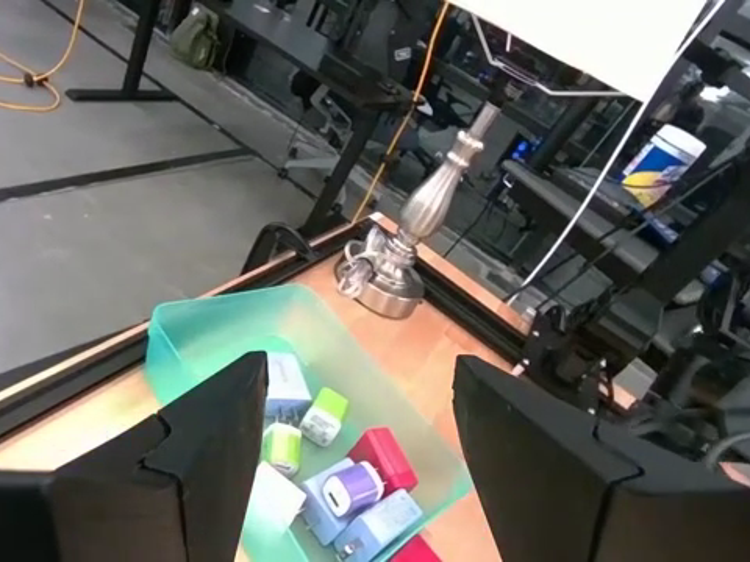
(1) In the wrist image, what vertical offset does the red block near (377, 450) have from the end effector's pointing axis? Report lengths in centimetres. Reply in plain English.
Solution: The up/down offset of the red block near (377, 450) from the tool axis, in the gripper frame, is 22 centimeters down.
(2) Relative to the hand, does the red block near (377, 450) fall on the left or right? Reply in plain English.
Solution: In this image, the red block near (377, 450) sits on the gripper's right.
(3) What is the forward (approach-axis) distance from the jaw tips to the red block near (377, 450)? Report lengths in centimetres. Reply in plain English.
Solution: In the gripper's forward direction, the gap from the tips to the red block near (377, 450) measures 26 centimeters.
